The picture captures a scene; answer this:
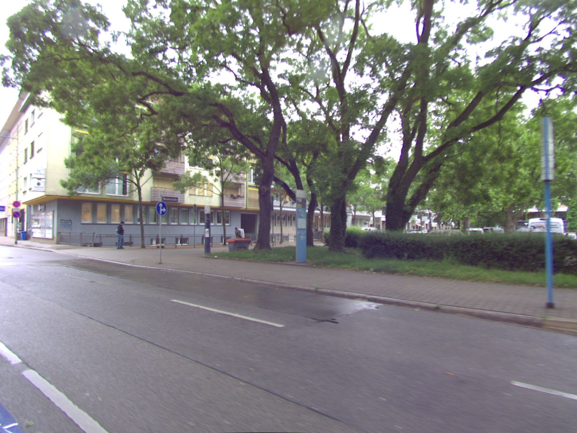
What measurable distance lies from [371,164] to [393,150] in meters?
15.2

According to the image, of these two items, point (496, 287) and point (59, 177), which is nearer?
point (496, 287)

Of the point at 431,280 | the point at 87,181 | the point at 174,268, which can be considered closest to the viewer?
the point at 431,280

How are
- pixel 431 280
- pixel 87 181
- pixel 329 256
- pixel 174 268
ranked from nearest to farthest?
pixel 431 280 → pixel 174 268 → pixel 329 256 → pixel 87 181

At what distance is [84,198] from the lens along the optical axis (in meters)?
28.8

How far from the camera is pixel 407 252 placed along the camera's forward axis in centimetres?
1395

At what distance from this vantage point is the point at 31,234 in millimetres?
35689

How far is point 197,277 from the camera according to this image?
11.7m

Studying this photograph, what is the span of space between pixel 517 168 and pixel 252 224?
3305 centimetres

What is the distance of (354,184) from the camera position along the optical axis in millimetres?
14689

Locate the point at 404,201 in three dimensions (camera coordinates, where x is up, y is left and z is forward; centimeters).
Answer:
(76, -598, 1914)

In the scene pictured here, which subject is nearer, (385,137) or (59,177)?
(385,137)

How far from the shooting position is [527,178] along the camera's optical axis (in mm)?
21670

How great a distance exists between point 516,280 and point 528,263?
2.84m

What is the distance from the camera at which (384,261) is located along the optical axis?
12.6m

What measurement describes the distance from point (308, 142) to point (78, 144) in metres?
15.6

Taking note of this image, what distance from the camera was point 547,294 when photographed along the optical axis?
7.97 meters

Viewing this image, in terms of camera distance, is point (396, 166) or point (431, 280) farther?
point (396, 166)

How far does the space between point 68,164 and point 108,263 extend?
12.0 m

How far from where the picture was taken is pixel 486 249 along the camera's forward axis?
12321 millimetres

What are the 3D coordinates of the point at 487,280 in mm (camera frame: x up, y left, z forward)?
(-1622, -5197, 9807)

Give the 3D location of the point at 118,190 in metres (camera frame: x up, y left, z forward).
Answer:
(2.29, 15.43, 31.67)

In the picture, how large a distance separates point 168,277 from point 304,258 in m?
5.37
